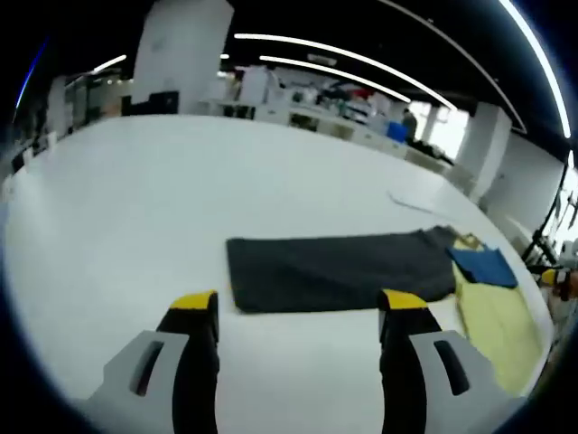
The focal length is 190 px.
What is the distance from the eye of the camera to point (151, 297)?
116 mm

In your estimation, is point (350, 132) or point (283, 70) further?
point (283, 70)

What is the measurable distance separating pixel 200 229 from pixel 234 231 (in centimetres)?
4.0

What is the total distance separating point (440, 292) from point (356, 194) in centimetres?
24.6

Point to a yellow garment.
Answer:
(495, 312)

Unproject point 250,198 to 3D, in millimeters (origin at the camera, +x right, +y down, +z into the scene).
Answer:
(-68, -21, 279)

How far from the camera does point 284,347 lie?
4.67 inches

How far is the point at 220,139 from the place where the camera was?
1.667 feet

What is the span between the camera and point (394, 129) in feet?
7.079

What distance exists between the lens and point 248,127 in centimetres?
71.9

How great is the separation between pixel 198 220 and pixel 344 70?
6334 mm

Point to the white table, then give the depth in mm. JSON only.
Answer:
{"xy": [135, 199], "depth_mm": 210}

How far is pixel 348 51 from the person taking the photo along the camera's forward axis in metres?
3.272

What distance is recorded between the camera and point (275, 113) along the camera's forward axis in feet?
6.149

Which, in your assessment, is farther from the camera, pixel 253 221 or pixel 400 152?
pixel 400 152

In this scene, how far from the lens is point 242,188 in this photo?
29.7 cm

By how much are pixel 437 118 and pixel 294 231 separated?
20.326 ft

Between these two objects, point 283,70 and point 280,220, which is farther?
point 283,70

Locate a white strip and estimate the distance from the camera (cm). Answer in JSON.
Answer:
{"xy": [411, 201], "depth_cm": 42.8}

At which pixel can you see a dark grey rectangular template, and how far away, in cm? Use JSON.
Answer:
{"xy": [334, 272], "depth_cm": 19.3}

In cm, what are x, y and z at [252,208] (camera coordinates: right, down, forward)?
(-6.1, -0.6, 25.8)
